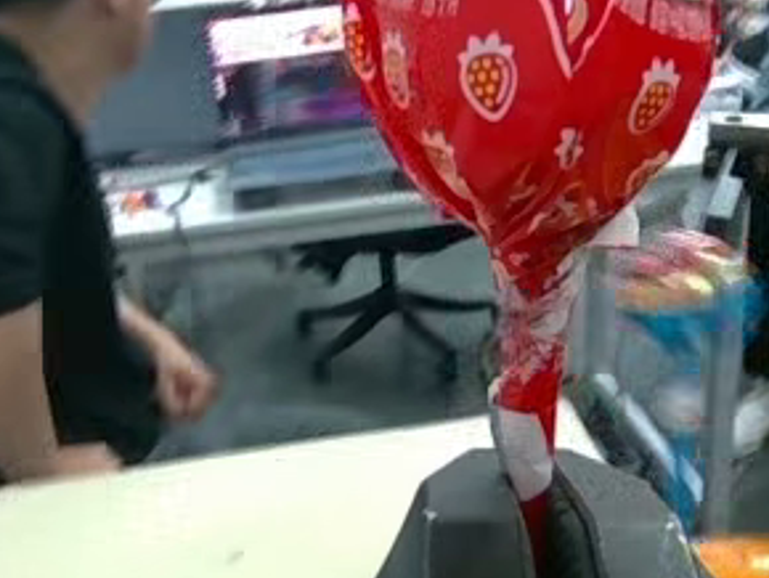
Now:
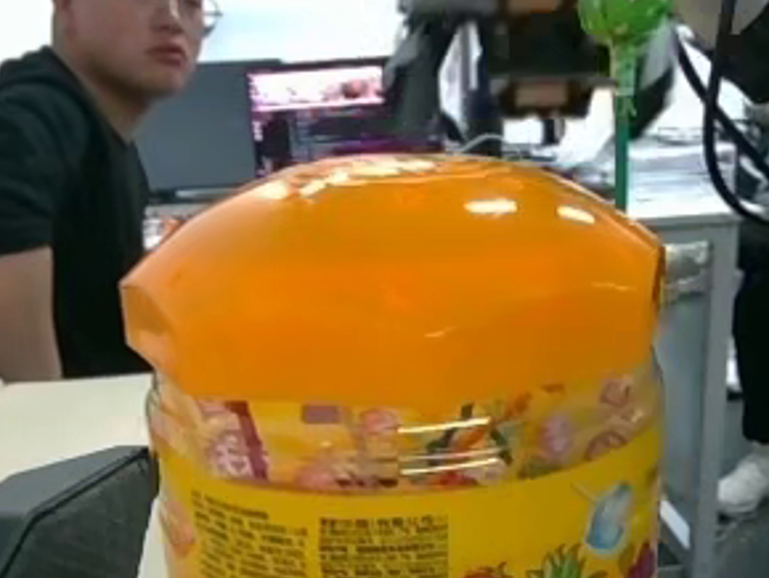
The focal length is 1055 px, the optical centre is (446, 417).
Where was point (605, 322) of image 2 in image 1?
out of view
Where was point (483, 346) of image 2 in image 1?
out of view
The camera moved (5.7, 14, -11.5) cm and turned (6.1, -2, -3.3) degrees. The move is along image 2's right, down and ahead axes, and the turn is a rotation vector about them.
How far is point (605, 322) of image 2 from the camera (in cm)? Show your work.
Match in image 1: out of view, so can't triangulate
Depth ≈ 22.5 cm
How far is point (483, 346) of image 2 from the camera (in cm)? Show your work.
Match in image 1: out of view, so can't triangulate
Depth ≈ 21.6 cm
